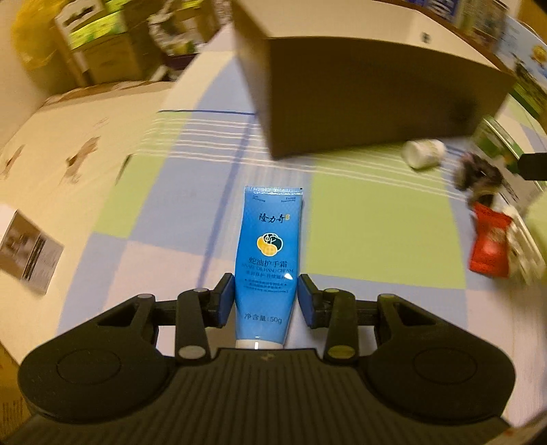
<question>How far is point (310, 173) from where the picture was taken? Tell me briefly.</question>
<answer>0.230 m or so.</answer>
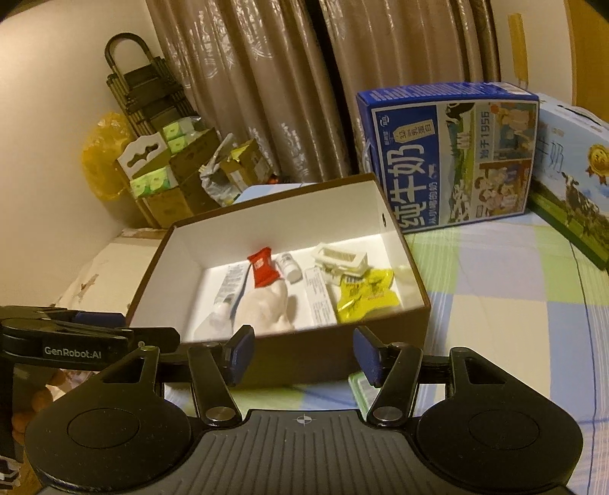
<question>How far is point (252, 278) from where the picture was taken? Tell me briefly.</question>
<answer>0.471 m or so.</answer>
